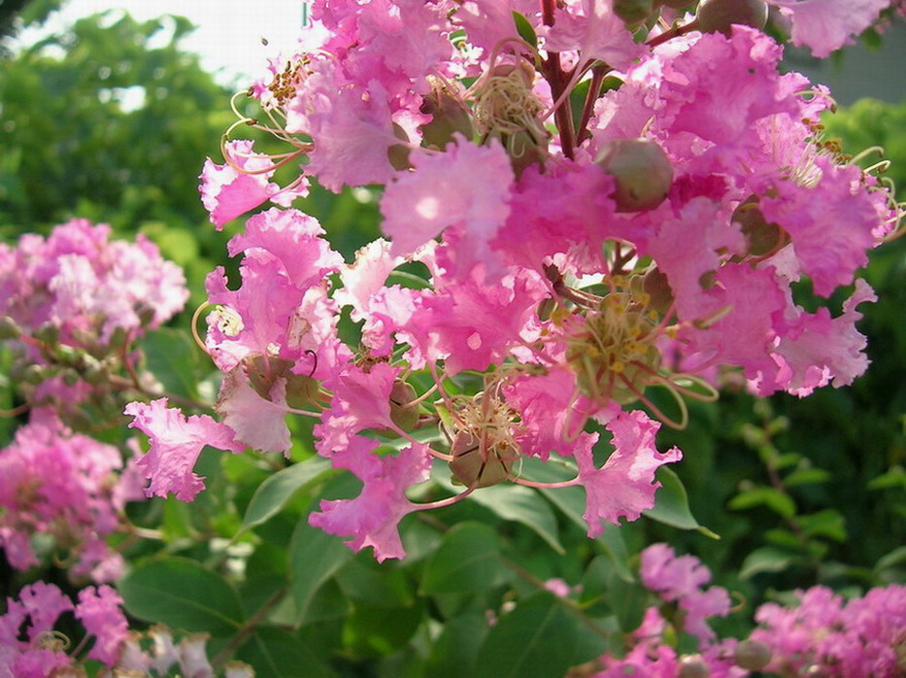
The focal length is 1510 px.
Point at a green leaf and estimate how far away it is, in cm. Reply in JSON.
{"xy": [517, 508], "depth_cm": 24.2}
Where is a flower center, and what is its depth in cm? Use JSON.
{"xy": [616, 349], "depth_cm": 14.7}
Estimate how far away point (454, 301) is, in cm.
14.8
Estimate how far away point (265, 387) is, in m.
0.162
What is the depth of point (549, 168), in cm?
14.6
